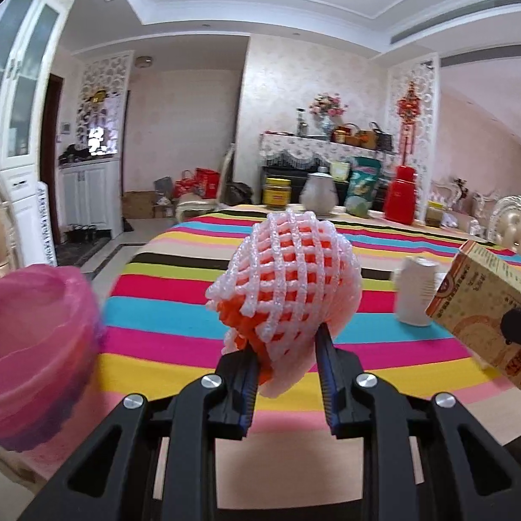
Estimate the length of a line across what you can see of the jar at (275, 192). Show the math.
True size ≈ 9.6 cm
Endpoints: (263, 192), (290, 194)
Size in pixels = √((290 − 263)² + (194 − 192)²) = 27 px
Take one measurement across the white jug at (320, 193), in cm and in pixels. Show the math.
True size ≈ 12.7 cm
Endpoints: (304, 187), (338, 200)
Size in pixels = √((338 − 304)² + (200 − 187)²) = 36 px
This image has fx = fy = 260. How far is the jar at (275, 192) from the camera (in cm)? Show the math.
Distance from the camera = focal length × true size ÷ size in pixels = 260 × 9.6 ÷ 27 = 92.4 cm
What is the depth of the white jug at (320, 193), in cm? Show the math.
Distance from the camera = focal length × true size ÷ size in pixels = 260 × 12.7 ÷ 36 = 91.7 cm
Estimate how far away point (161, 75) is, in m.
2.789
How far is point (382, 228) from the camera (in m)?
0.819
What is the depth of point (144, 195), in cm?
344.7
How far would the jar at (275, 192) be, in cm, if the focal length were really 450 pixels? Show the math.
Distance from the camera = focal length × true size ÷ size in pixels = 450 × 9.6 ÷ 27 = 160.0 cm
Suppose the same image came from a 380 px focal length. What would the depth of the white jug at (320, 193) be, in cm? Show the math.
Distance from the camera = focal length × true size ÷ size in pixels = 380 × 12.7 ÷ 36 = 134.1 cm
